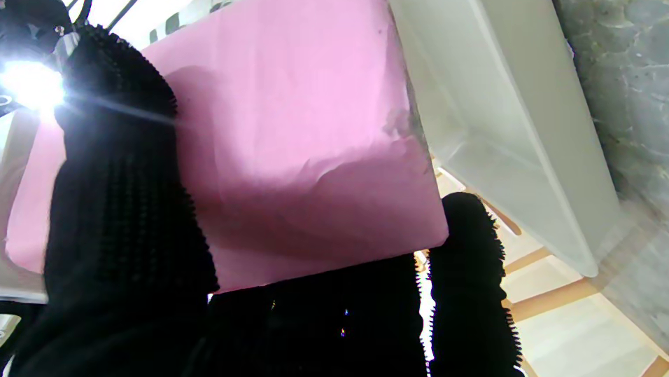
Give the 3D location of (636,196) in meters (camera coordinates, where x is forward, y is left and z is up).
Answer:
(0.241, -0.177, -0.006)

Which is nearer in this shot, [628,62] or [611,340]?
[628,62]

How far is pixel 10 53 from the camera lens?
0.170 metres

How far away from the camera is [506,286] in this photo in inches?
17.55

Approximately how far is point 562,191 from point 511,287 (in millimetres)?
275

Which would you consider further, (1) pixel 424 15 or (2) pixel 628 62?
(1) pixel 424 15

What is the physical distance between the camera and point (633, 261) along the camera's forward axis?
0.303m

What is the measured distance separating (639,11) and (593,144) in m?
0.083

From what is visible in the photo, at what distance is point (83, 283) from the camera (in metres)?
0.057

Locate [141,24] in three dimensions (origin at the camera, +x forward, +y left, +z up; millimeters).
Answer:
(1096, 563, 477)

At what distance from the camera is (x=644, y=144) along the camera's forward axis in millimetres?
204

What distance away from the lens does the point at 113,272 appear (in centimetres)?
5.9

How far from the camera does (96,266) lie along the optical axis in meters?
0.059

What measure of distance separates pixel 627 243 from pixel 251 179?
0.311 meters

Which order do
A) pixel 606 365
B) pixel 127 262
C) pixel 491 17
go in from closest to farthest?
1. pixel 127 262
2. pixel 491 17
3. pixel 606 365

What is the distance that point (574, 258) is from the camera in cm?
26.5

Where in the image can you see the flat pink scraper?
(295, 118)

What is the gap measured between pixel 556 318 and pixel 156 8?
121.2cm
